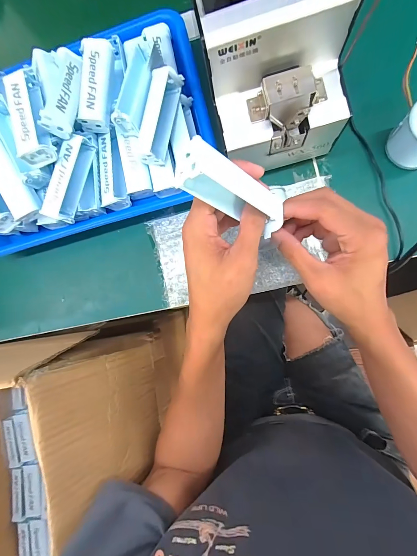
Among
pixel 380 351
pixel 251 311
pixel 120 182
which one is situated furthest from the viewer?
pixel 251 311

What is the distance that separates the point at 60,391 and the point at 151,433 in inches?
6.19

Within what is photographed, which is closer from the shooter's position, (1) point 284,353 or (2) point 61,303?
(2) point 61,303

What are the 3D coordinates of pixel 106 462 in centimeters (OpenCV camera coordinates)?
(-11.4, 20.7, 30.7)

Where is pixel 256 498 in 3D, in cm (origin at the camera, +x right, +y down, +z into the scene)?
(4.7, 21.6, 26.9)

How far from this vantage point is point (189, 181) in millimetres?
200

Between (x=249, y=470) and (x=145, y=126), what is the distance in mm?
414

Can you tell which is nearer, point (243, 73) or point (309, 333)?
point (243, 73)

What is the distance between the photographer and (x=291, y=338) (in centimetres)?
49.3

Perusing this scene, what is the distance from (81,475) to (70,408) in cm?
6.7

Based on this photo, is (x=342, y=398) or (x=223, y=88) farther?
(x=342, y=398)

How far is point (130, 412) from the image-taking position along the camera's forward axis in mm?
358

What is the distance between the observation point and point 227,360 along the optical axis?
438mm

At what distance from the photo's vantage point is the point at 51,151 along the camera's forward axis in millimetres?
309

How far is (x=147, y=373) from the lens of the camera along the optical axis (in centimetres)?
40.1

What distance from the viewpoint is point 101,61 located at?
323mm

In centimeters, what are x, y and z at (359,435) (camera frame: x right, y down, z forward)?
(23.5, 24.5, 42.6)

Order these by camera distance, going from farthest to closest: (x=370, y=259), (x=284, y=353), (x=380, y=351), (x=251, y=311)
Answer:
(x=284, y=353) → (x=251, y=311) → (x=380, y=351) → (x=370, y=259)

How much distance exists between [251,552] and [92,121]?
44.8 centimetres

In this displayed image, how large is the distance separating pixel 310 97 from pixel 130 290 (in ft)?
0.956

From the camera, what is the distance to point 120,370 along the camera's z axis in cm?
35.6

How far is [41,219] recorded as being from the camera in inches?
14.21

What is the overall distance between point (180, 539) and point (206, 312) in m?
0.185
